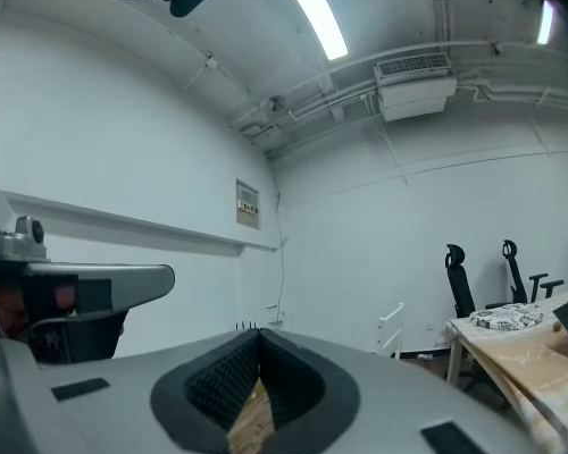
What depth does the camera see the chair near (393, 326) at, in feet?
2.2
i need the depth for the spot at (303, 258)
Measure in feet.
7.2
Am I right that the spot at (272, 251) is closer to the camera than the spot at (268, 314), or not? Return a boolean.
false
